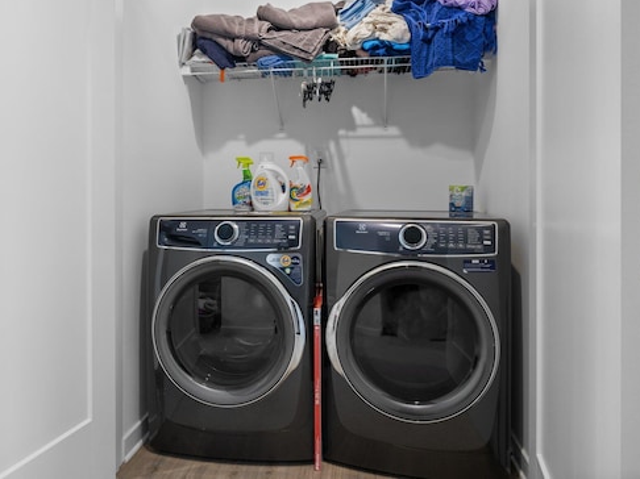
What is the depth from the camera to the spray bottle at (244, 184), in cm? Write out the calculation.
Opposite edges: (243, 156), (240, 210)
True size across the view: about 25.2 cm
Size in the image = sqrt((243 - 240)^2 + (210 - 156)^2) = 54 px
Focal length: about 480 px
Distance from the camera = focal length * true size / size in the image = 480 * 25.2 / 54 = 224.0 cm
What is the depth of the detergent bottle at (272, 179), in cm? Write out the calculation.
Opposite edges: (269, 154), (269, 212)
True size across the view: about 25.8 cm
Size in the image = 212 - 154 = 58 px
Distance from the camera = focal length * true size / size in the image = 480 * 25.8 / 58 = 213.5 cm
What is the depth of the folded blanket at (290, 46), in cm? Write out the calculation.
Opposite edges: (259, 41), (327, 38)
True size across the view: about 30.3 cm
Size in the image = sqrt((327 - 259)^2 + (41 - 38)^2) = 68 px
Distance from the camera = focal length * true size / size in the image = 480 * 30.3 / 68 = 213.9 cm
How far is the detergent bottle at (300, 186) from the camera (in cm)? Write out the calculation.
Opposite edges: (300, 154), (301, 211)
True size across the view: about 26.0 cm
Size in the image = sqrt((301 - 300)^2 + (211 - 154)^2) = 57 px
Distance from the camera = focal length * true size / size in the image = 480 * 26.0 / 57 = 218.9 cm
